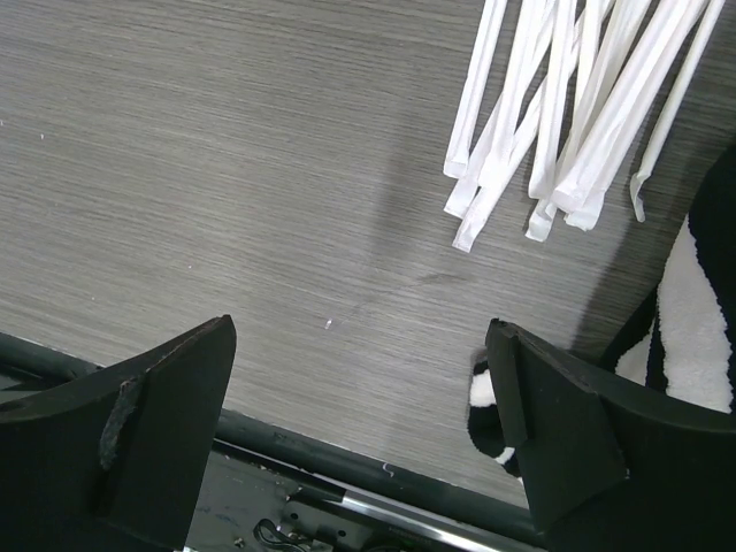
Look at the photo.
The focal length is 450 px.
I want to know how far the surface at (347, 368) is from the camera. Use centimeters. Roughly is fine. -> Close to 33 centimeters.
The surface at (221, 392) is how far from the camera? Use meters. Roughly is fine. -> It's about 0.14 meters away.
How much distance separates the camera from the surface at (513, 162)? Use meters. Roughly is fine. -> Roughly 0.27 meters from the viewpoint.
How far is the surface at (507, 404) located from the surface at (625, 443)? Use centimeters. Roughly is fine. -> ~6 centimeters
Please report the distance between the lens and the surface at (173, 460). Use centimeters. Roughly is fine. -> It's about 10 centimeters away.
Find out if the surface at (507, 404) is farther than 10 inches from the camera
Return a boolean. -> false
